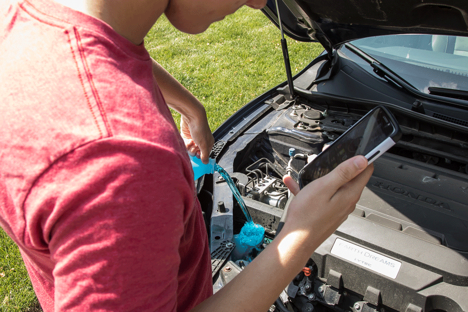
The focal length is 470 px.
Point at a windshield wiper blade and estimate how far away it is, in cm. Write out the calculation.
Pixel: (382, 69)
Endpoints: (344, 44), (416, 91)
Size in pixels = √((416 − 344)² + (91 − 44)²) = 86 px
True size ≈ 32.0 cm
Distance = focal length × true size ÷ size in pixels = 470 × 32.0 ÷ 86 = 174.9 cm
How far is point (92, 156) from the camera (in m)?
0.674
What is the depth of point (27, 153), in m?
0.674
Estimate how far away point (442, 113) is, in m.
1.548
